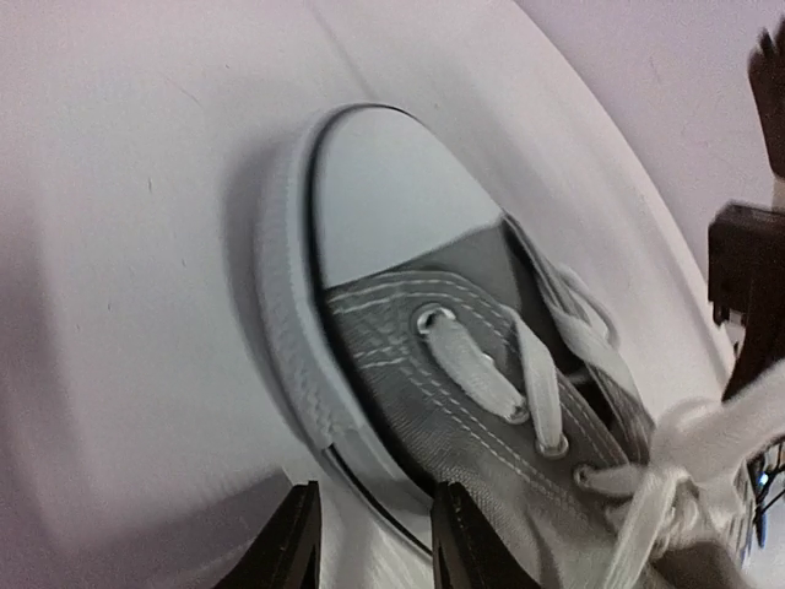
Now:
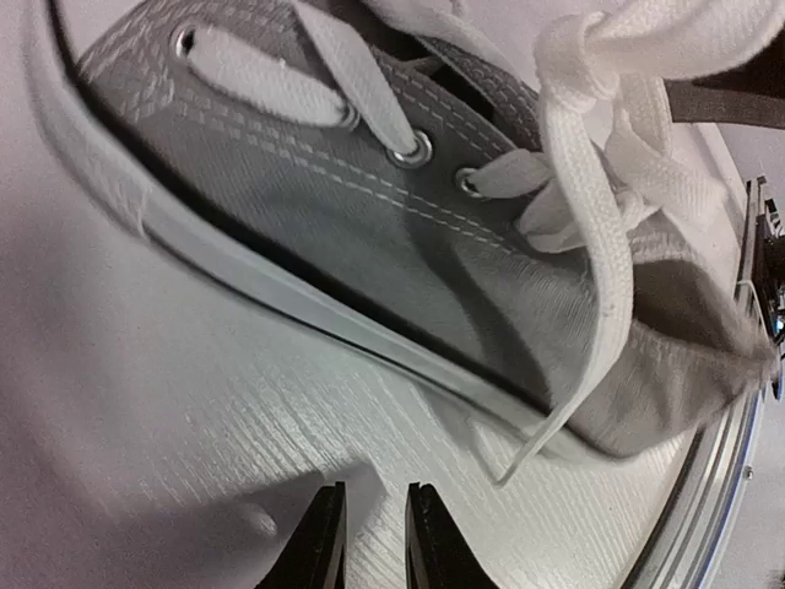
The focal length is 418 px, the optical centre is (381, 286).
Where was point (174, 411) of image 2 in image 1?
out of view
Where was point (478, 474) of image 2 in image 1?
out of view
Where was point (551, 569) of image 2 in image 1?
out of view
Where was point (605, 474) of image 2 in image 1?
out of view
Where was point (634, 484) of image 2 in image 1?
out of view
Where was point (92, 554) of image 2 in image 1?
out of view
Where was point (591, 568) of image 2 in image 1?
out of view
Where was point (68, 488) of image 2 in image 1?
out of view
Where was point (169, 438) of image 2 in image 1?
out of view
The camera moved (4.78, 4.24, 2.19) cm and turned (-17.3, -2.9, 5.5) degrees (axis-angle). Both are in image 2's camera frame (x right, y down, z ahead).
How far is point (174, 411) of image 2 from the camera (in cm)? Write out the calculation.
Match in image 1: out of view, so can't triangulate
Depth by eye ≈ 8.5 cm
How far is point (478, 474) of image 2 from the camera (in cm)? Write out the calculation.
Match in image 1: out of view, so can't triangulate
Depth by eye ≈ 11.9 cm
